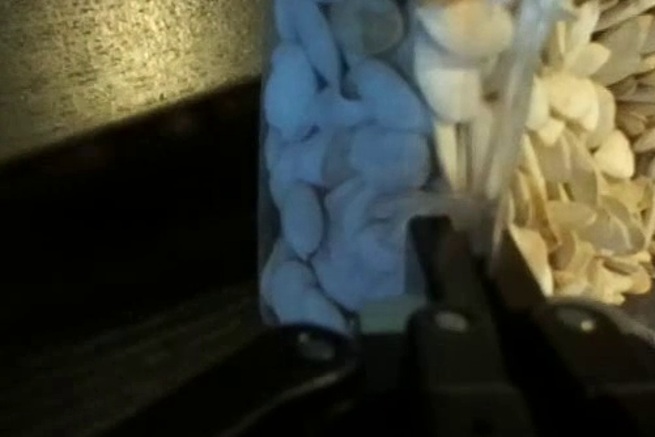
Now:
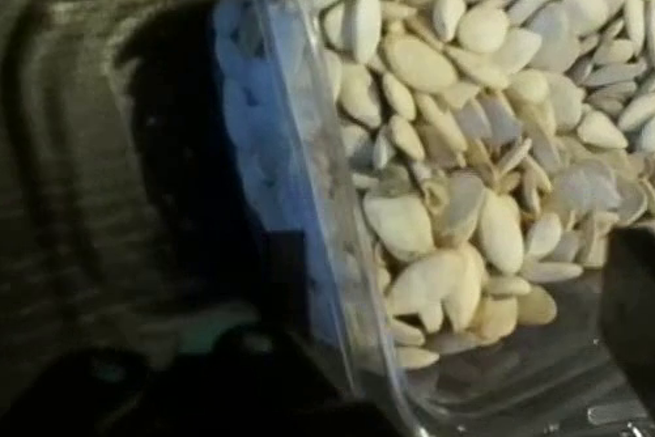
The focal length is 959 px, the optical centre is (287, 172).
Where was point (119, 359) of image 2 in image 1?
on the gripper
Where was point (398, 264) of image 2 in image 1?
hidden
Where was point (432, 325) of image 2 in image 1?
hidden
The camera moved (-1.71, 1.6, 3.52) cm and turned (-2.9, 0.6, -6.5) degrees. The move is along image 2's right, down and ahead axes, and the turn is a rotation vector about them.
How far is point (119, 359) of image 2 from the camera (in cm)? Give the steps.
Same point in image 1: it moves with the camera, so can't triangulate
Depth ≈ 11.6 cm
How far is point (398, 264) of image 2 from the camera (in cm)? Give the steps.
Same point in image 1: hidden, so can't triangulate
Depth ≈ 22.8 cm
